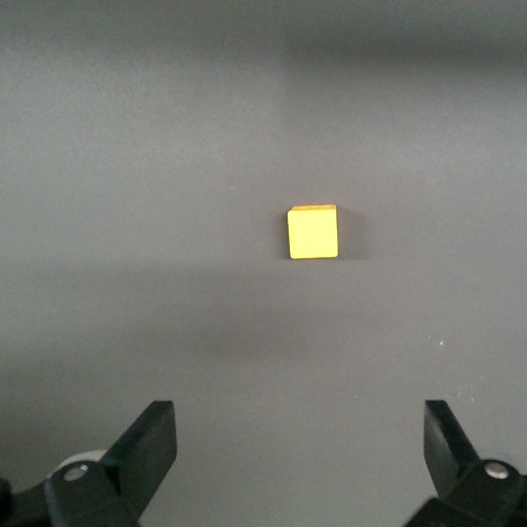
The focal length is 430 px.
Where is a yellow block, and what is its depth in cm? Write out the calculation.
Location: (312, 224)
Edges: (311, 205), (314, 256)
Span in pixels = √((314 − 311)² + (256 − 205)²) = 51 px
True span ≈ 5.5 cm
Depth = focal length × true span / span in pixels = 430 × 5.5 / 51 = 46.4 cm
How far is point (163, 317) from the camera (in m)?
0.52
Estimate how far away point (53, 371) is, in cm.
54.7
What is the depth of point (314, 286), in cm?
50.8
